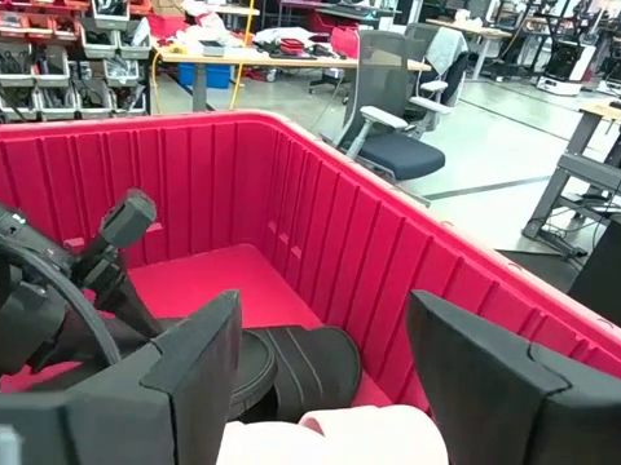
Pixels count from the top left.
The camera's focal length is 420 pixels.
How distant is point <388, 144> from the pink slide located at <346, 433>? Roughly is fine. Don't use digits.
two hundred eleven centimetres

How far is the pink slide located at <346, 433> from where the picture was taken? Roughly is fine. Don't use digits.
thirty-five centimetres

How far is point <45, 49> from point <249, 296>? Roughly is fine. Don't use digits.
one hundred ninety-one centimetres

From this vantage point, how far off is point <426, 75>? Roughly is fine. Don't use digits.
two hundred ninety-four centimetres

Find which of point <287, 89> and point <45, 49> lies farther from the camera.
point <287, 89>

